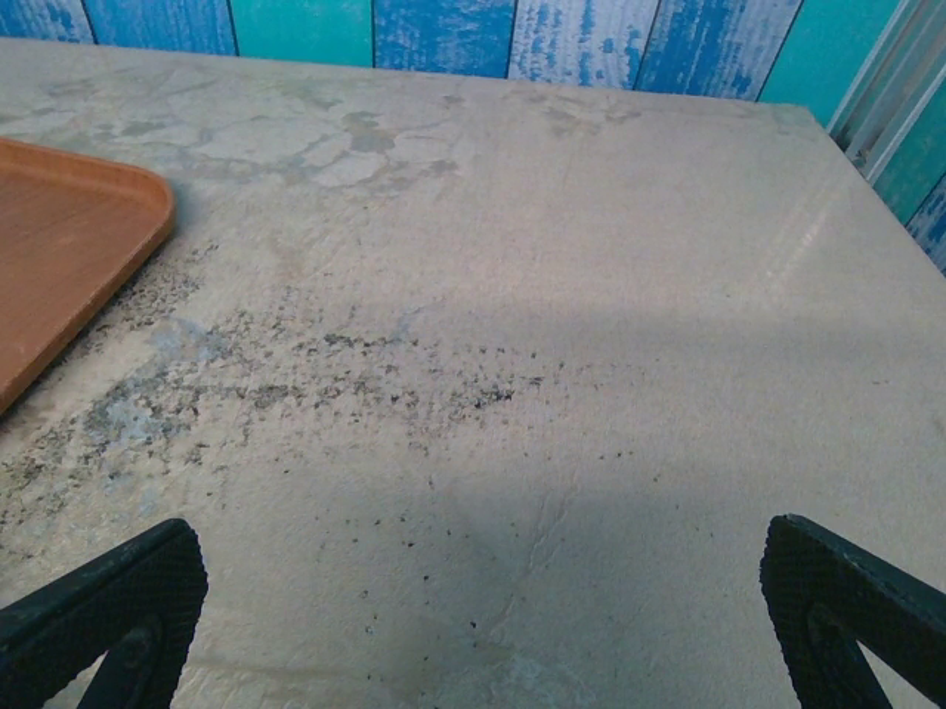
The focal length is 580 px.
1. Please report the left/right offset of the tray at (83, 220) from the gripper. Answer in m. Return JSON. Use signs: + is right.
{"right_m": -0.180}
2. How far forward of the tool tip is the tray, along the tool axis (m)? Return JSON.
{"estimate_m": 0.185}
